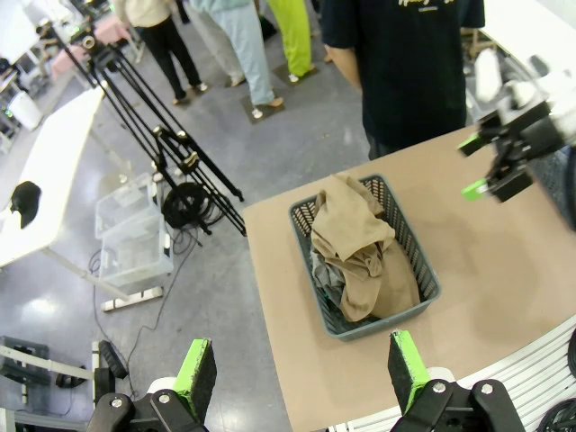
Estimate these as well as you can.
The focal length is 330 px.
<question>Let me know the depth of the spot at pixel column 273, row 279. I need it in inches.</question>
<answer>29.3</answer>
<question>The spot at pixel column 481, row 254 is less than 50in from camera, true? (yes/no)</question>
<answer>Yes</answer>
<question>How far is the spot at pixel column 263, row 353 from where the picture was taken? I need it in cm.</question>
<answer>147.9</answer>
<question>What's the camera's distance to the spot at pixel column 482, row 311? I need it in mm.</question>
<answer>595</answer>
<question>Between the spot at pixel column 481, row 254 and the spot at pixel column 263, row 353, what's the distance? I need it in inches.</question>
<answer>45.0</answer>
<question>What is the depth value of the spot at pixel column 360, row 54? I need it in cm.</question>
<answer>75.3</answer>
